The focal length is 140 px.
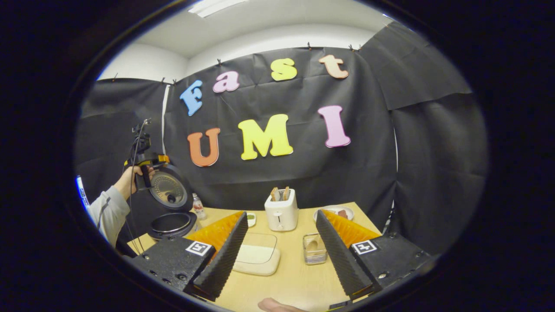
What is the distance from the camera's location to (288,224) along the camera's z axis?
55.6cm

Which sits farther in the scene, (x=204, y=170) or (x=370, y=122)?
(x=204, y=170)

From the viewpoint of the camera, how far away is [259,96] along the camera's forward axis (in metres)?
0.932

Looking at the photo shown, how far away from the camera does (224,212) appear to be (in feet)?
2.739

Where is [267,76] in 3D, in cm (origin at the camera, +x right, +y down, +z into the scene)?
(-9.5, -72.7, 91.6)

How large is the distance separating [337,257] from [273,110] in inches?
38.25

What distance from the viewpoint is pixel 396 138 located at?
2.394ft

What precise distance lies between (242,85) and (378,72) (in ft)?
3.619

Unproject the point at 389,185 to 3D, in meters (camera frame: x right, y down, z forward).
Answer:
(0.800, 0.224, 0.775)

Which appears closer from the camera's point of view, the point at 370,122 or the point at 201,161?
the point at 370,122

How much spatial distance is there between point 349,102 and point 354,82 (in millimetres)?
206

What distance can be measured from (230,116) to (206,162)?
43.0 cm

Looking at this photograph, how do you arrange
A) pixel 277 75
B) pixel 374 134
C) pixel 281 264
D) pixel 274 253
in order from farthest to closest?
1. pixel 277 75
2. pixel 374 134
3. pixel 274 253
4. pixel 281 264

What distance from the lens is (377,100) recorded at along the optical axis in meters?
0.749

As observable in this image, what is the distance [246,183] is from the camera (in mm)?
938

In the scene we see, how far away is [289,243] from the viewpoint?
1.535ft

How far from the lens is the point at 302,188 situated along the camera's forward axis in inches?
34.91

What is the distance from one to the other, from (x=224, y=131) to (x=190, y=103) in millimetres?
490

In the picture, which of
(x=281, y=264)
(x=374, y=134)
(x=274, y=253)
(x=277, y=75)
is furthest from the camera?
(x=277, y=75)

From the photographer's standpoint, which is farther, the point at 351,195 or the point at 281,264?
the point at 351,195

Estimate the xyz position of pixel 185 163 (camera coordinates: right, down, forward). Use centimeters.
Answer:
(-77.1, 4.2, 96.9)

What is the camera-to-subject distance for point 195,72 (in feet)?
3.285

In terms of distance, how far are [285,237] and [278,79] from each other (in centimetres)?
112.7
